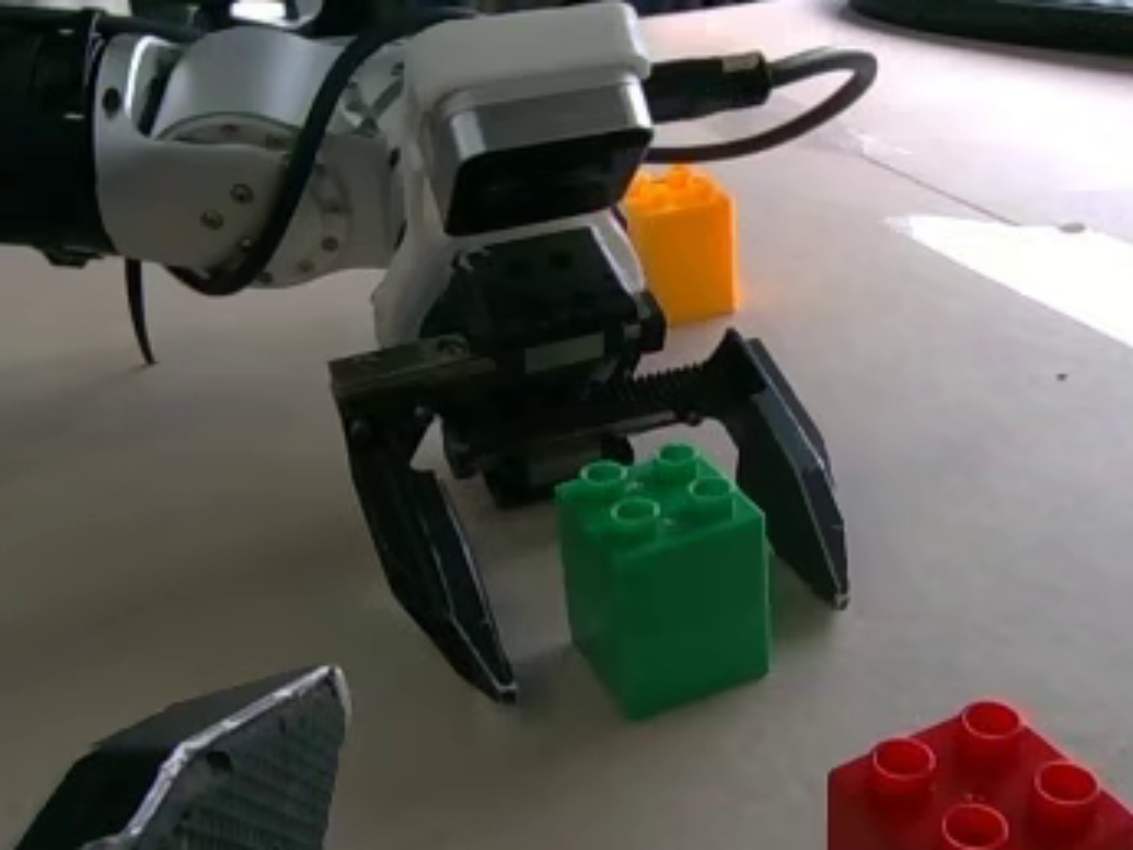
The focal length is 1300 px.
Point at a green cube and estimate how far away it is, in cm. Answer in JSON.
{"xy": [665, 556], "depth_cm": 23.4}
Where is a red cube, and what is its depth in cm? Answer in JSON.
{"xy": [980, 845], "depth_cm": 16.9}
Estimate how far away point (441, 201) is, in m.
0.264
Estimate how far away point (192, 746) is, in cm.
7.8
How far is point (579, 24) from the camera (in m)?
0.257
